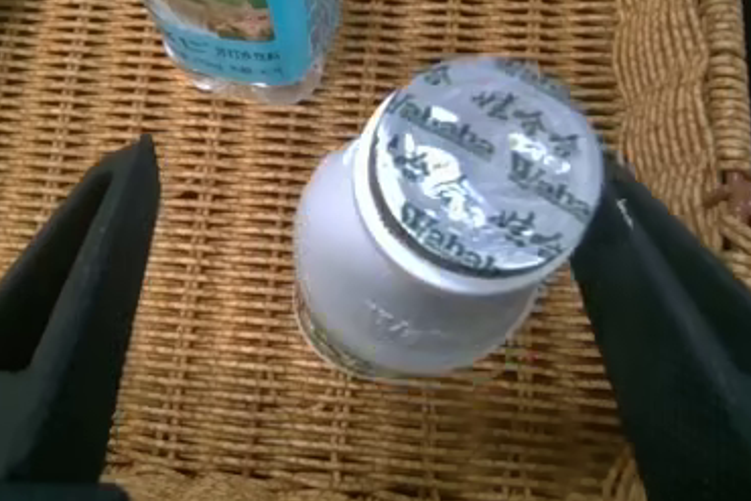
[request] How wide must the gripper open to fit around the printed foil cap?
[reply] about 3.4 centimeters
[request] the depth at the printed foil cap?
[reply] about 9.6 centimeters
